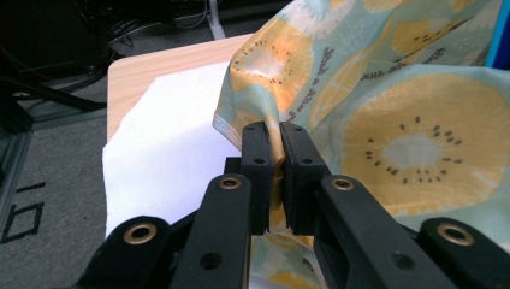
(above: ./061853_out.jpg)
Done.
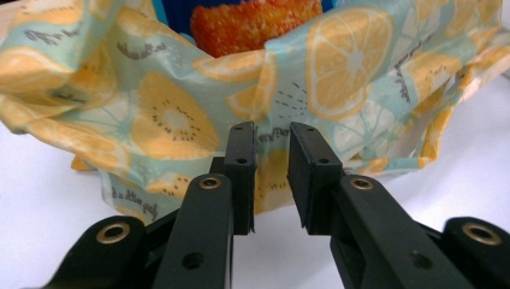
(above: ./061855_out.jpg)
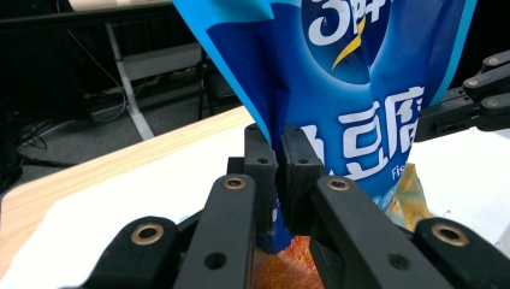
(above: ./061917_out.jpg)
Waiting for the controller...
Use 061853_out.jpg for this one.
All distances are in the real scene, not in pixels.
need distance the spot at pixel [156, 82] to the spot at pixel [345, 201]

approximately 33.8 cm

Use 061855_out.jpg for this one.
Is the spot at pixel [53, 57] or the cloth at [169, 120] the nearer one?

the spot at pixel [53, 57]

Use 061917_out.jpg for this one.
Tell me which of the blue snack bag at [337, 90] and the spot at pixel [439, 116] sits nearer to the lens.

the blue snack bag at [337, 90]

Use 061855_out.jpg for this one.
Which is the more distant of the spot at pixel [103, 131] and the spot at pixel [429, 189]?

the spot at pixel [429, 189]

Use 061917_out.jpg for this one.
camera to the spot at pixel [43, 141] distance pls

approximately 151.8 cm

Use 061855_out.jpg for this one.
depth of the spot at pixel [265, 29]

approximately 12.6 cm

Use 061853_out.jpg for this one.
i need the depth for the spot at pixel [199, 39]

approximately 160.5 cm

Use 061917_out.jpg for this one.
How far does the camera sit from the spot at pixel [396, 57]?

approximately 13.0 cm

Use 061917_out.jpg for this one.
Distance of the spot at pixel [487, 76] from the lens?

approximately 17.4 cm

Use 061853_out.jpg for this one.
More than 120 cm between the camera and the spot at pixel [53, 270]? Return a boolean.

false

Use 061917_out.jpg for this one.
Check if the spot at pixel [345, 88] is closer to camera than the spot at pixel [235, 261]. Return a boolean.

false

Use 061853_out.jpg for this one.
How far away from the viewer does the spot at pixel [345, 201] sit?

approximately 6.7 cm

